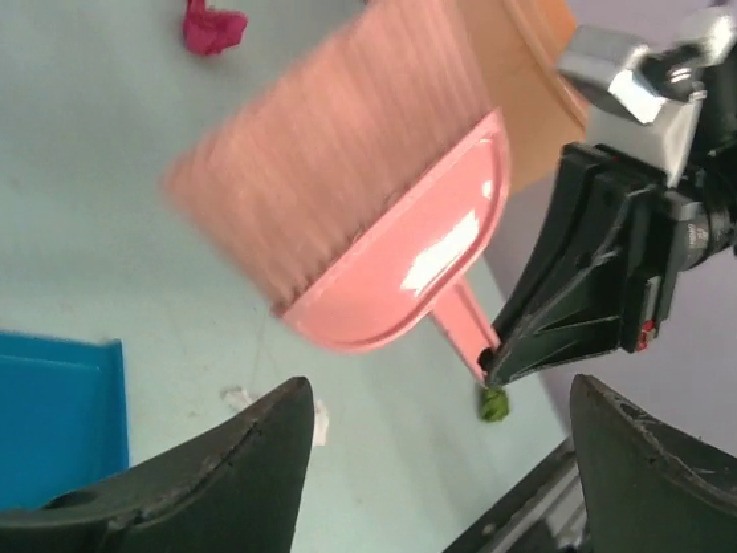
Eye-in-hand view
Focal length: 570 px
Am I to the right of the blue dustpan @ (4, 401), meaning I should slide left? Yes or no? Yes
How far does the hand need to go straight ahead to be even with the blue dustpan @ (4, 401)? 0.055 m
